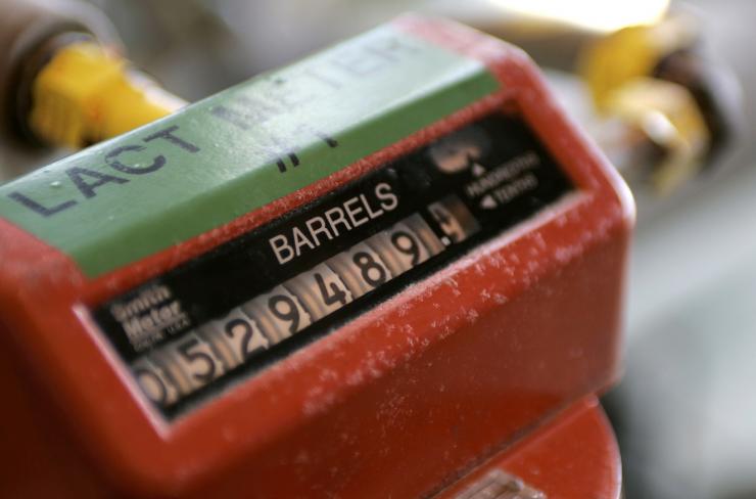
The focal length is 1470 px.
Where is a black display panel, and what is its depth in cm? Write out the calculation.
Location: (326, 261)
Opposite edges: (130, 363), (542, 150)
Size in pixels = √((542 − 130)² + (363 − 150)²) = 464 px
Physical size ≈ 12.5 cm
Depth = focal length × physical size ÷ size in pixels = 1470 × 12.5 ÷ 464 = 39.6 cm
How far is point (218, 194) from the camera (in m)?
0.387
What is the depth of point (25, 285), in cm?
36.2
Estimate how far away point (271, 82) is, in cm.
43.7
